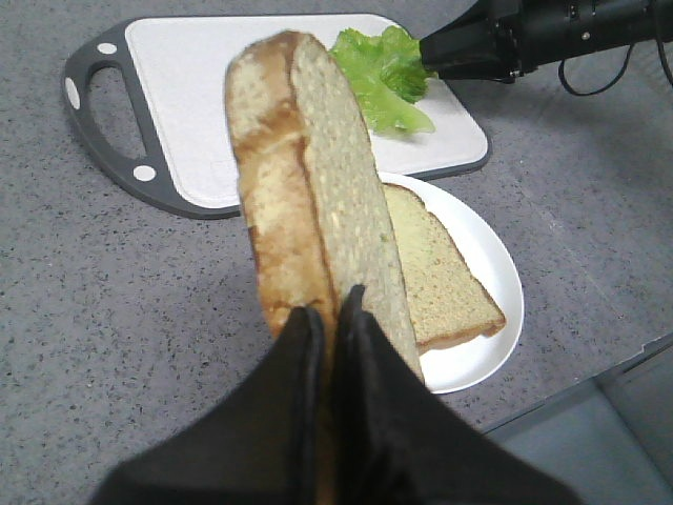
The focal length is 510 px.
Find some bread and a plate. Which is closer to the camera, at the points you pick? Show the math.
Bread: pixel (309, 184), depth ≈ 12.1 cm
Plate: pixel (454, 368), depth ≈ 34.8 cm
Compare the depths: 12.1 < 34.8
Answer: bread
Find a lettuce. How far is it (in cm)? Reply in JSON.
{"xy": [382, 65], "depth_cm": 50.9}
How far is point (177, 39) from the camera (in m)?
0.49
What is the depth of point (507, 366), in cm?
36.6
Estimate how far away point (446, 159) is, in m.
0.48
